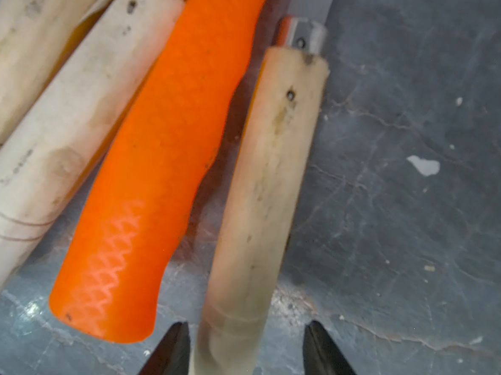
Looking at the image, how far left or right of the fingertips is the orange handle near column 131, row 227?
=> 0.032 m left.
